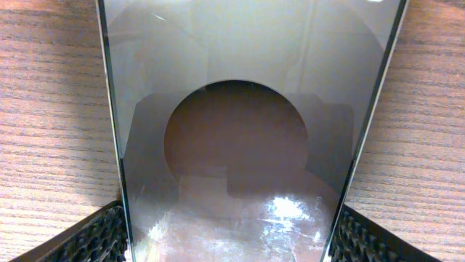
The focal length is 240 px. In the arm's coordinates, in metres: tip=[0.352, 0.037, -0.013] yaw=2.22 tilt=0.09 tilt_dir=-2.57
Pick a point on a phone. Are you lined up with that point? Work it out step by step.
Phone: at (244, 77)
Spot straight below the gripper: (231, 214)
Offset right in the image ≈ 0.003 m
Offset up in the image ≈ 0.055 m
Image right, in the arm's axes = (cos(yaw), sin(yaw)) = (cos(2.22), sin(2.22)) = (-0.605, 0.797)
Image up, in the arm's axes = (-sin(yaw), cos(yaw)) = (-0.797, -0.605)
Move = offset right × image right + offset up × image up = 0.003 × (-0.605, 0.797) + 0.055 × (-0.797, -0.605) = (-0.046, -0.031) m
Goal = tip + move = (0.352, 0.037) + (-0.046, -0.031) = (0.306, 0.006) m
Distance to move = √((-0.046)² + (-0.031)²) = 0.055 m
Lined up (within 0.02 m)? 0.055 ≥ 0.02, so no
